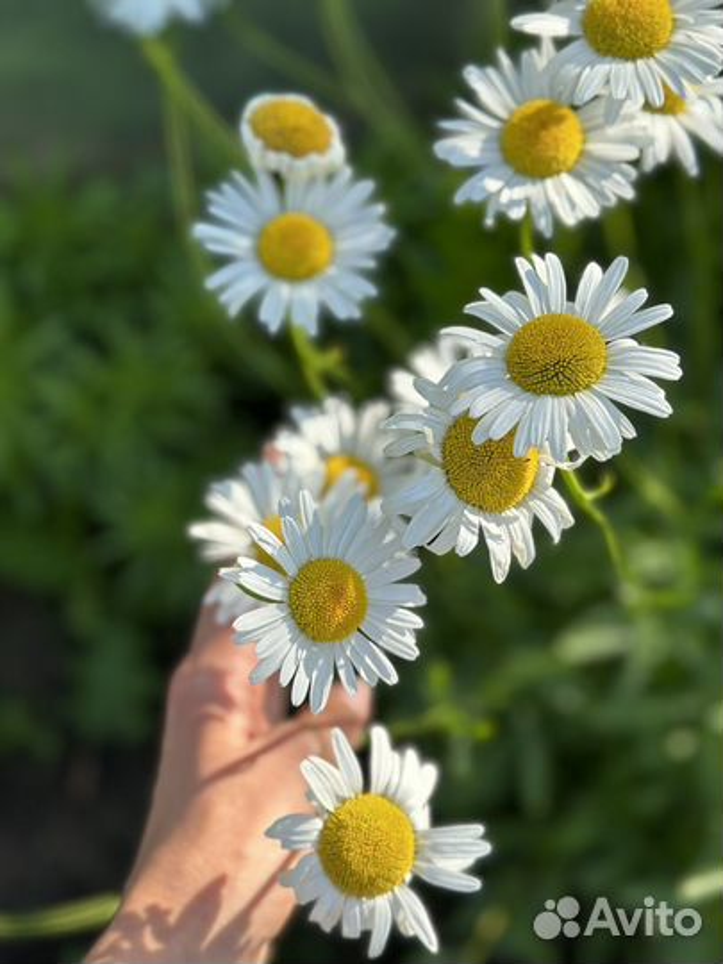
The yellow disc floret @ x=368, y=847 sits 437 mm from the camera.
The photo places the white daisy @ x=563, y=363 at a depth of 413 mm.
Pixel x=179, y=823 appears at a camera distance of 481 mm.
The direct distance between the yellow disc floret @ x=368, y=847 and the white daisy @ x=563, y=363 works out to 113 mm.
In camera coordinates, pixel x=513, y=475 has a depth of 417 mm.
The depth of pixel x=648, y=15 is 445 mm.
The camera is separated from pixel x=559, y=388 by 412 mm.
